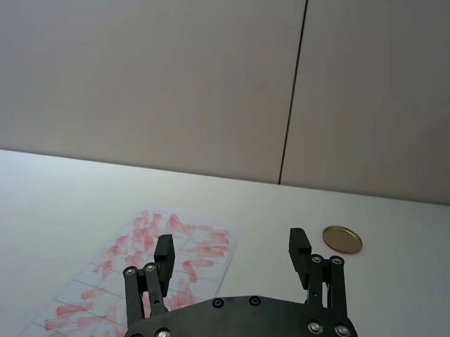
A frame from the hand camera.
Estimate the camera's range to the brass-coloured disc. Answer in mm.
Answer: About 481 mm
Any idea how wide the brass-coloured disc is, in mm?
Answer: About 65 mm
